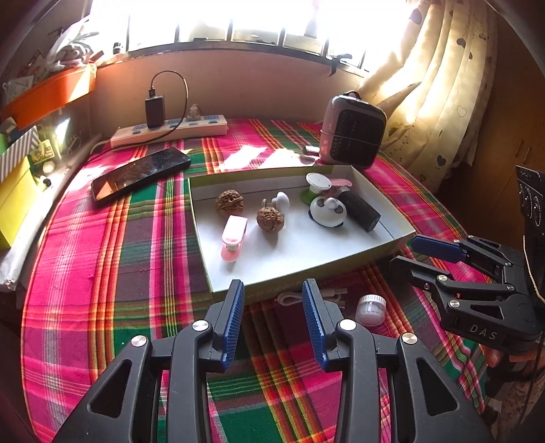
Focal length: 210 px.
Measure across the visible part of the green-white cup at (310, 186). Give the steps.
Actual size: about 4.3 cm
Edges: (299, 196), (324, 176)
Size in pixels = sqrt((324 - 299)^2 + (196 - 176)^2) = 32 px
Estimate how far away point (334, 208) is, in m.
0.242
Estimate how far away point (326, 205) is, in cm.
24.3
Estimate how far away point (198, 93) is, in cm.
43.9
